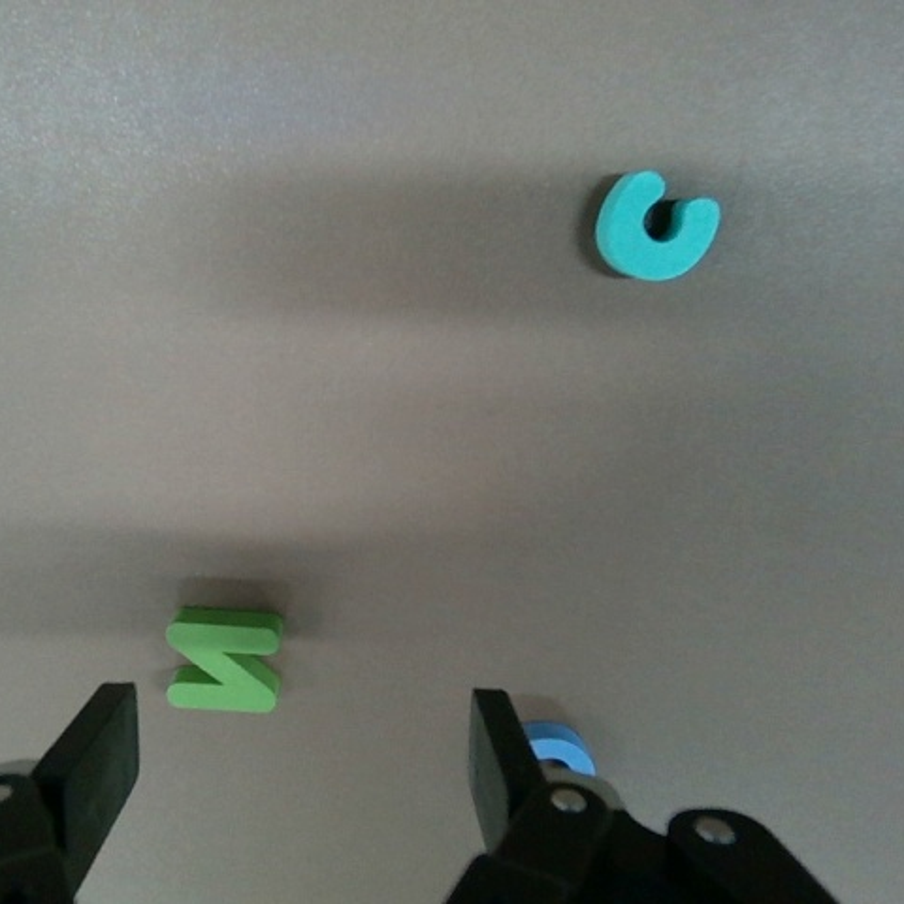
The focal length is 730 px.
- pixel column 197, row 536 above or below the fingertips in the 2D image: Above
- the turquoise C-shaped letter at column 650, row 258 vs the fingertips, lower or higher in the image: Higher
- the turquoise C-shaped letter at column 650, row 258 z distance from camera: 17 cm
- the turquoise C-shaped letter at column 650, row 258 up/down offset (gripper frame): 11 cm up
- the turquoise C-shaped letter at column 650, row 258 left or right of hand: Right
